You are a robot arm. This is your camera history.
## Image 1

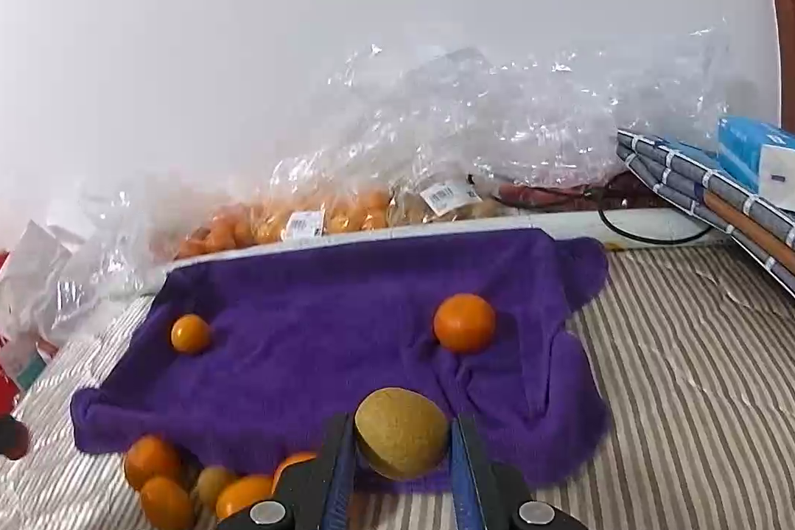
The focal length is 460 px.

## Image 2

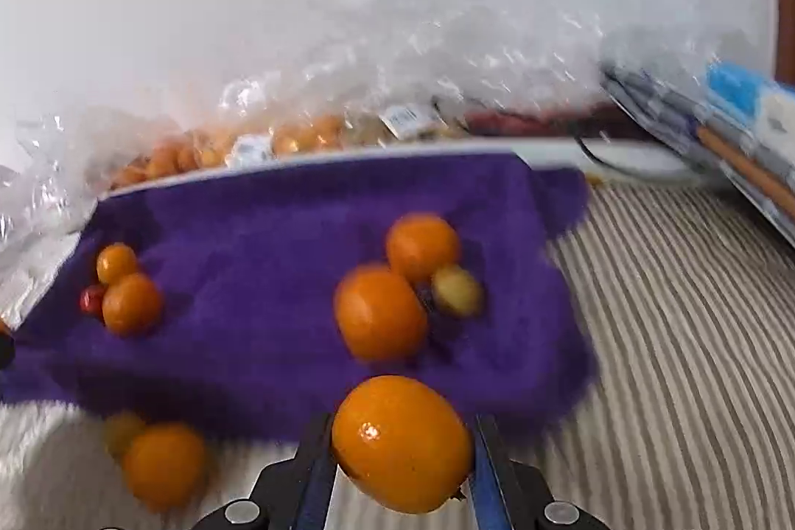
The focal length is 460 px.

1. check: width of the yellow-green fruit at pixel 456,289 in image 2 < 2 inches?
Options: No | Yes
Yes
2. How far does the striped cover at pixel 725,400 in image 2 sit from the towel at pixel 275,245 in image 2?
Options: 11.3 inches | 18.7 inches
11.3 inches
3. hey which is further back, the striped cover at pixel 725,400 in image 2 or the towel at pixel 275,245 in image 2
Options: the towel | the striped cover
the towel
